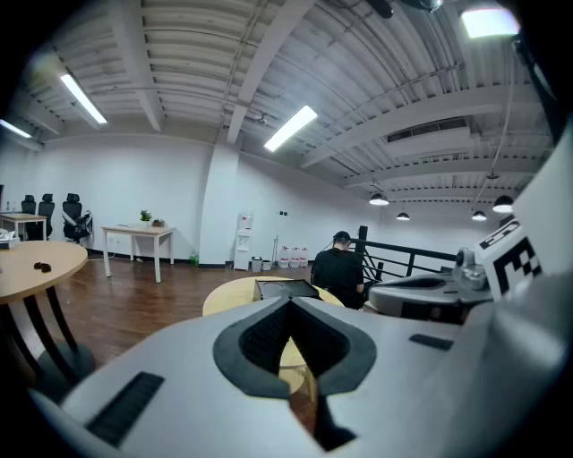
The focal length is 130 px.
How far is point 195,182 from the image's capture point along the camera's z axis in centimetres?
239.3

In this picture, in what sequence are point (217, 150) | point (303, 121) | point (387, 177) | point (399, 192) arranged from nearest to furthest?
point (303, 121), point (217, 150), point (387, 177), point (399, 192)

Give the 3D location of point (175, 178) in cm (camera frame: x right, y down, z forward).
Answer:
(-228.7, -105.7, 216.7)

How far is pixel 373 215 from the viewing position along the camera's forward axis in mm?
5494

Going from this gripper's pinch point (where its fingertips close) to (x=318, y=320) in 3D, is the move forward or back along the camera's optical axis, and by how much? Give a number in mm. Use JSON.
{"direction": "back", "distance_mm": 30}

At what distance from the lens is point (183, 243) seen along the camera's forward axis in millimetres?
2387

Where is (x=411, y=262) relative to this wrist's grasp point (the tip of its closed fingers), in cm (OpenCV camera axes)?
(161.7, 37.0, 128.4)

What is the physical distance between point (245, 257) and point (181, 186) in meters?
2.00

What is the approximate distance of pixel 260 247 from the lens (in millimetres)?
3208

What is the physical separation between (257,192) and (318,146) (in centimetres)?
179.6

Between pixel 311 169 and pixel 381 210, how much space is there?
4.22 meters

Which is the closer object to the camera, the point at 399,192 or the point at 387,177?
the point at 387,177

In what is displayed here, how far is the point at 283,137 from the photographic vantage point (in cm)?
186.8

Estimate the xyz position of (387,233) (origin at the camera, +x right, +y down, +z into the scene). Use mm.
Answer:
(4439, 112, 5277)

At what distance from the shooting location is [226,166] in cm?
248.9

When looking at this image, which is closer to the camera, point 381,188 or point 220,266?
point 220,266

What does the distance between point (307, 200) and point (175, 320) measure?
3.67m

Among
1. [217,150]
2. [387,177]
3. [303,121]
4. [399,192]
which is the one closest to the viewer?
[303,121]

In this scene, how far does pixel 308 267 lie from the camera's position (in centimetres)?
361.7

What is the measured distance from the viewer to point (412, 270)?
53.98 inches

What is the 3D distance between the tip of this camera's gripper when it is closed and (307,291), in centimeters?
47.4

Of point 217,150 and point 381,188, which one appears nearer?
point 217,150

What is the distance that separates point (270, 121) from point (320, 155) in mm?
1280

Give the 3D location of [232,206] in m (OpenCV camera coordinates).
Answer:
(-1.217, -0.533, 2.803)

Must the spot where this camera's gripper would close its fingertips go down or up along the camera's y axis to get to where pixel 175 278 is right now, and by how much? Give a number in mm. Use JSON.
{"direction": "down", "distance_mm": 730}

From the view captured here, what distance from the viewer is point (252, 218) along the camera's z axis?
109.95 inches

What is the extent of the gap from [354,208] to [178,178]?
5347 mm
